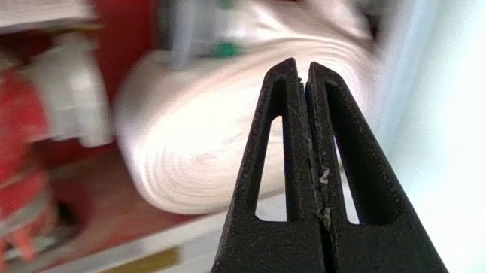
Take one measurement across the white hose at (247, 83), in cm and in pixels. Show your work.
Real size ≈ 25.5 cm
Opposite edges: (129, 170), (332, 22)
Apparent size = √((332 - 129)² + (170 - 22)²) = 251 px
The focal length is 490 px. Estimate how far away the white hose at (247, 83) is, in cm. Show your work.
Depth = focal length × real size / apparent size = 490 × 25.5 / 251 = 49.8 cm
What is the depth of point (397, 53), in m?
0.479
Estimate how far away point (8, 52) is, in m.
0.410
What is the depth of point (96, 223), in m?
0.526
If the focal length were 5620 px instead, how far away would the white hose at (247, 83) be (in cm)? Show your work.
Depth = focal length × real size / apparent size = 5620 × 25.5 / 251 = 571.0 cm
